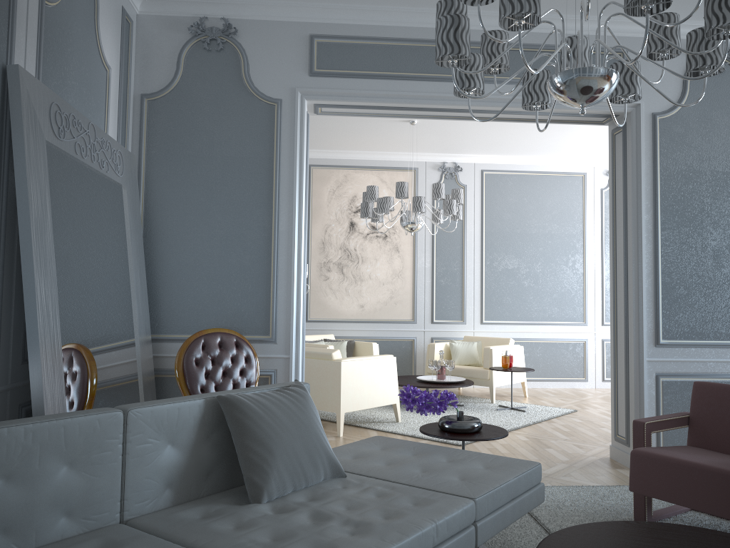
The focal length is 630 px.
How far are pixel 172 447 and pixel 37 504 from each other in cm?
42

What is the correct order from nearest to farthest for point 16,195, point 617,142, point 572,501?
point 16,195, point 572,501, point 617,142

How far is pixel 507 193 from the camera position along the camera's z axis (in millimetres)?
7573

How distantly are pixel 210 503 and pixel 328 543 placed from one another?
0.48 m

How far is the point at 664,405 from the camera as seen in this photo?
3819 millimetres

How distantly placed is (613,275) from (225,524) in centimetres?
315

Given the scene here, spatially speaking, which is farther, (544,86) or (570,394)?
(570,394)

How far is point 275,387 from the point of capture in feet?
7.47

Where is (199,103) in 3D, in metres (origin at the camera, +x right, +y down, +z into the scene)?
(-0.97, -0.94, 3.73)

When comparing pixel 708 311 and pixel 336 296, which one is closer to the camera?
pixel 708 311

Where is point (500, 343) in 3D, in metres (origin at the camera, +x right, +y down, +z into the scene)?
(1.46, 0.87, 6.81)

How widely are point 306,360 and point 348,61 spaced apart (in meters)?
2.30

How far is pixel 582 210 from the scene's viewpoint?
7.62m

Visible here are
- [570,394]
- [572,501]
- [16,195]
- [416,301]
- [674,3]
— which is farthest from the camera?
[416,301]

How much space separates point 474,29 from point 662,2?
7.59 ft

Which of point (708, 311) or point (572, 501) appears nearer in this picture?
point (572, 501)

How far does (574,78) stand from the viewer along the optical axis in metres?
2.04

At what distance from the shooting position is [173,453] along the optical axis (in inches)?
75.5

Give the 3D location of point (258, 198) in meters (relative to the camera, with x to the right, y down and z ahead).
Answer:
(-0.63, -0.38, 3.72)

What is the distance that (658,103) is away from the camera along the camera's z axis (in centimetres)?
393

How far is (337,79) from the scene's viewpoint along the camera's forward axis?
12.5 ft

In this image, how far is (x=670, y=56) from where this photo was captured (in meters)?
2.40

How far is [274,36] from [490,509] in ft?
9.57
